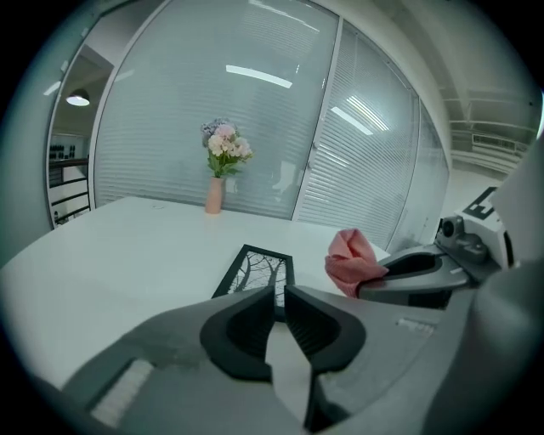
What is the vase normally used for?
Holding flowers

What is the distance between the camera and the cloth at [350, 262] in m? Number only.
0.103

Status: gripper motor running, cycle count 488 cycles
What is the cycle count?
488 cycles

If you stretched a string from pixel [319, 217] straight to the cloth at [350, 262], how long would it be in m? Number only.
0.582

which of pixel [271, 162] and pixel [183, 289] does the camera see from farther away
pixel [271, 162]

How far does the camera sit from pixel [319, 217] in m? Number only.
0.658

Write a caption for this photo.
Robot grippers work at a white table in a room with glass partitions and blinds.

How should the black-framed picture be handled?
Hold it gently by the edges of its frame and avoid pressing on the front.

